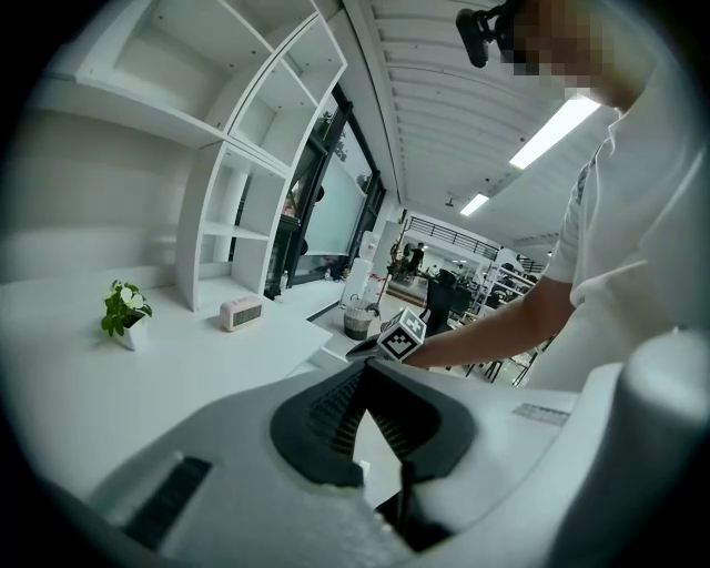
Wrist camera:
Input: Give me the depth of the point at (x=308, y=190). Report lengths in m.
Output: 1.565 m
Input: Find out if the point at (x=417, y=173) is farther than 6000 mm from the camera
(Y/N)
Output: N
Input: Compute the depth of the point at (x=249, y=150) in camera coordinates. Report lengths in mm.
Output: 371 mm
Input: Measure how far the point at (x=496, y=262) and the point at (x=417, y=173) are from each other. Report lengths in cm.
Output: 330.5 cm
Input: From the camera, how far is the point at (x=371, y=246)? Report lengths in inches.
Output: 107.8 in
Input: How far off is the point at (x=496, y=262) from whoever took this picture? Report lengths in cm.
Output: 391.6 cm
